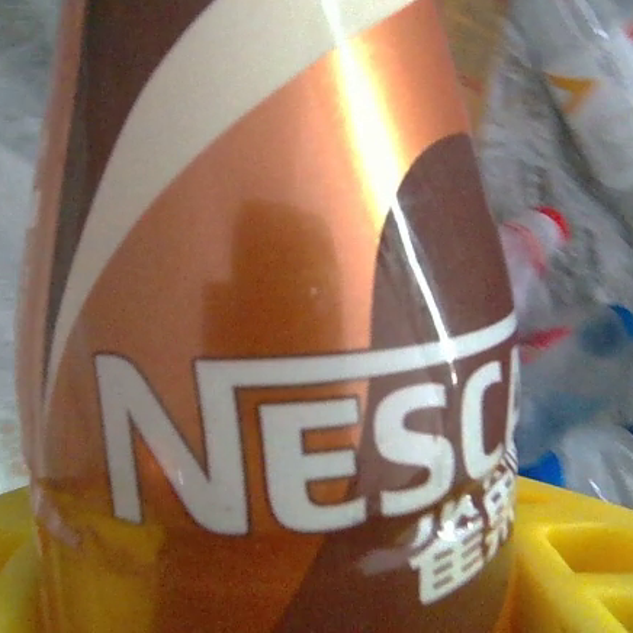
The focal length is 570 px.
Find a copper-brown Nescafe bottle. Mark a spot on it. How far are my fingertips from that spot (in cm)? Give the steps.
Where the fingertips would meet: pixel (285, 499), depth ≈ 9.3 cm
Copper-brown Nescafe bottle: pixel (267, 363), depth ≈ 5.3 cm
Forward = object depth - fingertip depth = 5.3 - 9.3 = -4.0 cm
Right of the fingertips ≈ -0.2 cm
Down from the fingertips ≈ -2.8 cm
Distance = sqrt(forward^2 + right^2 + down^2) = sqrt((-4.0)^2 + (-0.2)^2 + (-2.8)^2) = 4.9 cm
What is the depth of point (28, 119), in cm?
20.0
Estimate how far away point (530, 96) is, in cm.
38.9
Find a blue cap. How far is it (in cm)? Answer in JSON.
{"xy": [546, 469], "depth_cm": 28.6}
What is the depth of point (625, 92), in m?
0.354
